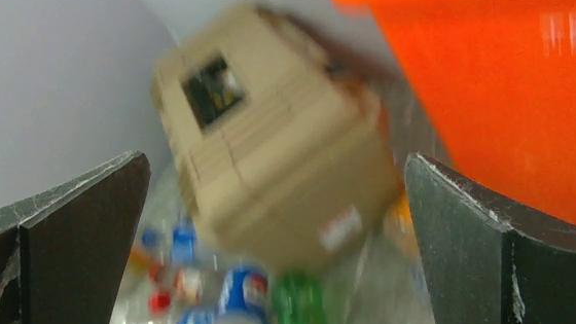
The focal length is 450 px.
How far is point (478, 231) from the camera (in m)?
0.092
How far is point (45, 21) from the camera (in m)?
0.785
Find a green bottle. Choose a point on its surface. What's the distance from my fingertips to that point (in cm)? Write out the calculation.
Where the fingertips would meet: pixel (276, 162), depth ≈ 14.9 cm
Green bottle: pixel (296, 292), depth ≈ 53.3 cm
Ahead = object depth - fingertip depth = 53.3 - 14.9 = 38.4 cm
Right of the fingertips ≈ 0.9 cm
Down from the fingertips ≈ 20.5 cm
Straight-line distance = √(ahead² + right² + down²) = √(38.4² + 0.9² + 20.5²) = 43.5 cm
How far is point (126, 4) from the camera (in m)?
0.913
